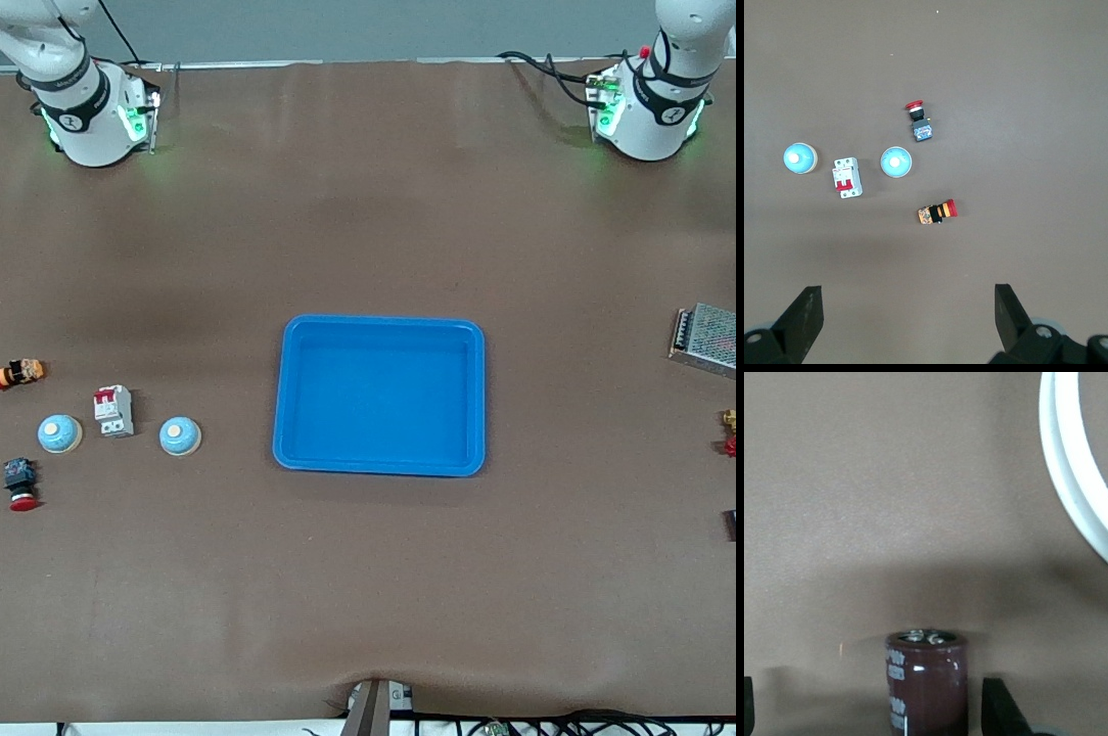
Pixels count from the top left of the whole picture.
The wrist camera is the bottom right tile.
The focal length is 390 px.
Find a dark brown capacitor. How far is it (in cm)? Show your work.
Pixel: (927, 709)
Endpoints: (889, 709), (968, 709)
Size in pixels = 968 - 889 = 79 px
True size ≈ 2.7 cm
Distance from the camera = focal length * true size / size in pixels = 390 * 2.7 / 79 = 13.3 cm
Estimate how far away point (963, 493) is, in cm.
15.4
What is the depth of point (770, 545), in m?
0.162
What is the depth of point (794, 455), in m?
0.162
